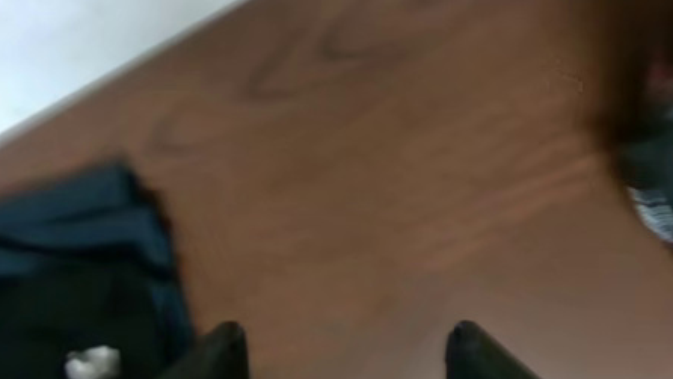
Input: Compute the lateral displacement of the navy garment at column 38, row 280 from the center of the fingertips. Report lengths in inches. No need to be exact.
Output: Roughly 10 in left.
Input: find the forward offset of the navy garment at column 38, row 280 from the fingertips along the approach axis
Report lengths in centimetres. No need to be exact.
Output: Around 26 cm to go.
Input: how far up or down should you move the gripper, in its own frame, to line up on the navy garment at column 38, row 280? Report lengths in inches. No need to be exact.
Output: Go 8 in down.
